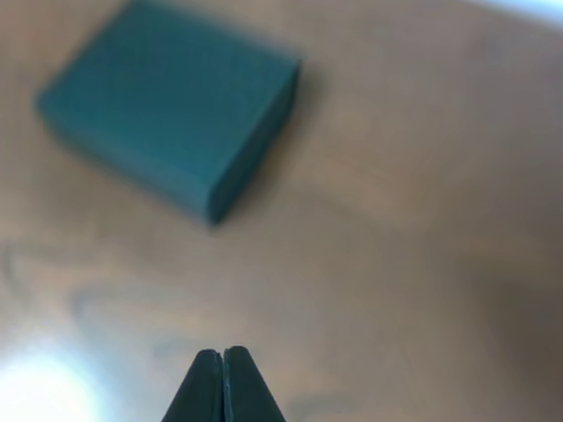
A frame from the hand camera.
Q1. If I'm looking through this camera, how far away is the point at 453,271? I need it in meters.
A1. approx. 0.466 meters

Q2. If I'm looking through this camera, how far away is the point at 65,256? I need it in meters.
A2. approx. 0.437 meters

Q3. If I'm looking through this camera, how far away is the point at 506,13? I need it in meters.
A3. approx. 0.596 meters

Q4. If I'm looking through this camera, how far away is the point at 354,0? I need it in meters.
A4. approx. 0.591 meters

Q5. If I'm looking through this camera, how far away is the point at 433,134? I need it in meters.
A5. approx. 0.523 meters

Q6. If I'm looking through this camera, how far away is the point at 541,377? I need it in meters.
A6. approx. 0.435 meters

